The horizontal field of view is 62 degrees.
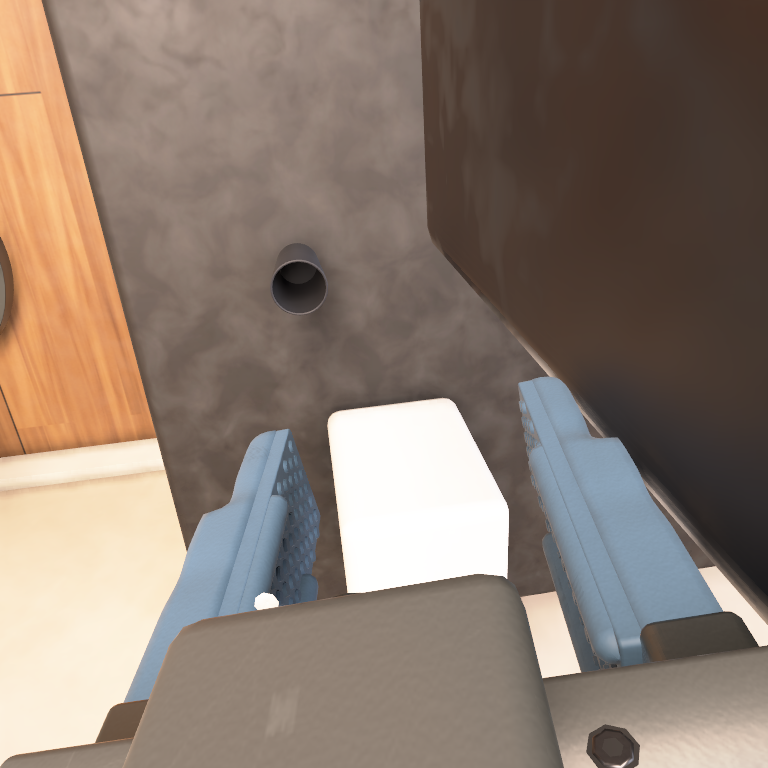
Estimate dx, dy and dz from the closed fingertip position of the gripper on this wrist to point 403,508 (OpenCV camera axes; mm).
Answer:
(10, 91, 393)

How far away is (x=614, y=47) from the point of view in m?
0.11

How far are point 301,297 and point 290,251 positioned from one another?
4.5 centimetres

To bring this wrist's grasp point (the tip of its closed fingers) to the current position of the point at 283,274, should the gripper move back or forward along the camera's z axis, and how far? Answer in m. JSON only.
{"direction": "forward", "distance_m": 0.485}

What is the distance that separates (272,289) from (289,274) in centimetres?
7.8

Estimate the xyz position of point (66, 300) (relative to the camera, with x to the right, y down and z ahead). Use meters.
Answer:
(-0.680, -0.179, 1.360)

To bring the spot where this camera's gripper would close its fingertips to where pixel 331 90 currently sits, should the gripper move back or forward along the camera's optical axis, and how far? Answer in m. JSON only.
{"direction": "forward", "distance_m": 0.426}

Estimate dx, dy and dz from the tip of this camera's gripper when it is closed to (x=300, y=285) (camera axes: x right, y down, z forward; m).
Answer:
(-0.092, -0.117, 0.487)

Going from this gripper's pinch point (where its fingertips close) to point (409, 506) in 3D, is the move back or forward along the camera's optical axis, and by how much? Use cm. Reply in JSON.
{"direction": "forward", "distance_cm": 39.5}

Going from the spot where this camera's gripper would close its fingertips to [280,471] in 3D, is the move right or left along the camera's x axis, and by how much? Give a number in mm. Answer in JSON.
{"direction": "left", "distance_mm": 30}

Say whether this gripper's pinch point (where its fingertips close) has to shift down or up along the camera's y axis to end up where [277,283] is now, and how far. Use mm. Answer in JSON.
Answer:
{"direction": "up", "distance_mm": 113}

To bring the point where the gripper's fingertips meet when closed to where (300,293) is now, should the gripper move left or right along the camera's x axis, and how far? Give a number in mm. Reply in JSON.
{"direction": "left", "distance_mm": 90}

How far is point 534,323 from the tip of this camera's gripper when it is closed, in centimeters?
4.7

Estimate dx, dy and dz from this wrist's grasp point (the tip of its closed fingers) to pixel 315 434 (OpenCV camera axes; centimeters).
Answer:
(-8.7, 4.2, 58.1)

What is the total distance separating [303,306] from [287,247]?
0.07 metres

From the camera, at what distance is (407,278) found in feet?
2.20

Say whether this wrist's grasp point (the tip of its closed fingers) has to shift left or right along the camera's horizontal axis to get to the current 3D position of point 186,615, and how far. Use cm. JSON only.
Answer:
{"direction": "left", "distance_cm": 3.9}

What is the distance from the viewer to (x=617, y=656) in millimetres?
82

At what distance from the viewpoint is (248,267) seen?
643 millimetres

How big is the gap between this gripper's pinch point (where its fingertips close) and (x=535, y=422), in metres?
0.04
